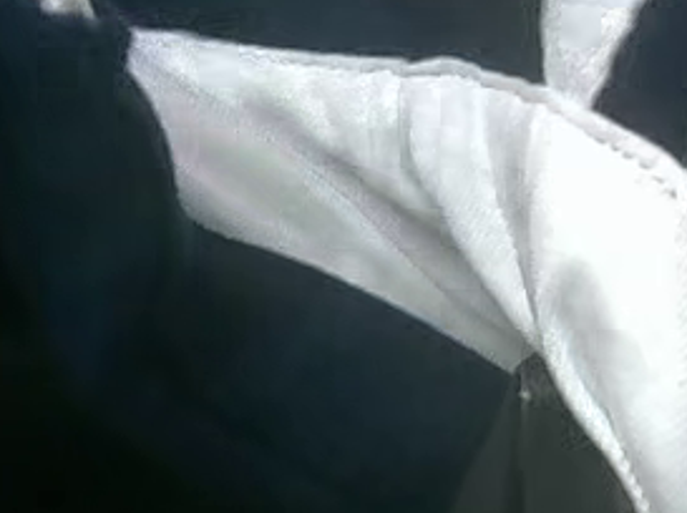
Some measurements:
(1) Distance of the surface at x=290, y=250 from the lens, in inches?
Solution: Close to 4.3in.
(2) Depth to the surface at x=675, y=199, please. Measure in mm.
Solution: I'd estimate 72mm.
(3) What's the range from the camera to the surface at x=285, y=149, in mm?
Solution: About 106mm.
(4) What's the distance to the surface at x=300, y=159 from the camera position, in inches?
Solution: Maybe 4.2in.
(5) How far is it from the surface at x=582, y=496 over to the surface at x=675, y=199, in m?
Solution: The distance is about 0.023m.
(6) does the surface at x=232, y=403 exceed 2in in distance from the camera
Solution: Yes
